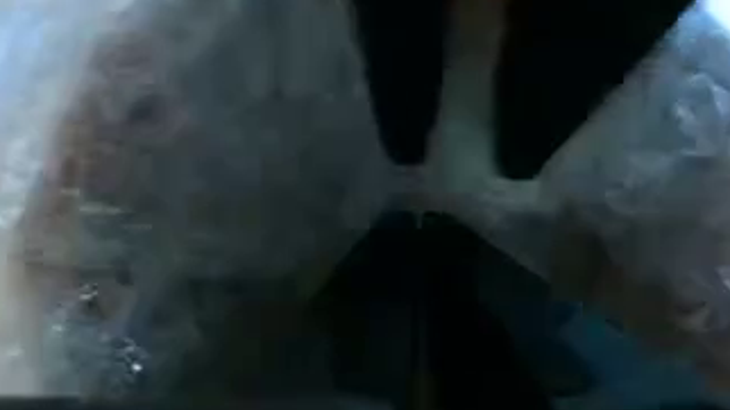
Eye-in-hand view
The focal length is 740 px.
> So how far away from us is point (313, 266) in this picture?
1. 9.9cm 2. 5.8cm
1
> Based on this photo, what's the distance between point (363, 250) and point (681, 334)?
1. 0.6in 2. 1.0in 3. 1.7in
3
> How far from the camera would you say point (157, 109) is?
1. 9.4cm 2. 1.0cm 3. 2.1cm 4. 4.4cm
1
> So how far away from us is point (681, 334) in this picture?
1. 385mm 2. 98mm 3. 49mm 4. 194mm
2
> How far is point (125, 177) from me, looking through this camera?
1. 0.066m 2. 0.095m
2
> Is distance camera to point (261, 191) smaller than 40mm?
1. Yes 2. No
2
